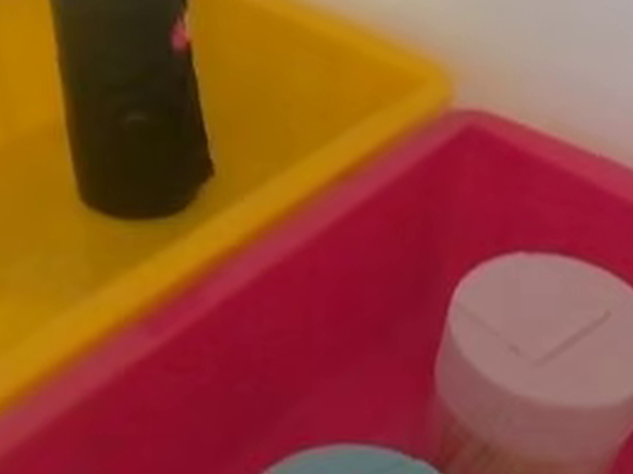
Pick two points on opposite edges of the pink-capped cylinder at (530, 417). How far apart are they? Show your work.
Physical span ≈ 4.5 cm
Opposite edges: (435, 370), (612, 458)
Apparent span = √((612 − 435)² + (458 − 370)²) = 198 px
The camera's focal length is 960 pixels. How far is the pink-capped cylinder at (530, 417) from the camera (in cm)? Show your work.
Depth = focal length × physical span / apparent span = 960 × 4.5 / 198 = 21.8 cm
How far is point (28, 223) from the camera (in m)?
0.364
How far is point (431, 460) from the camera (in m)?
0.247
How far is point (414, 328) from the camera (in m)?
0.330
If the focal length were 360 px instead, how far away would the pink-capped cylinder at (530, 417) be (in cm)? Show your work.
Depth = focal length × physical span / apparent span = 360 × 4.5 / 198 = 8.2 cm
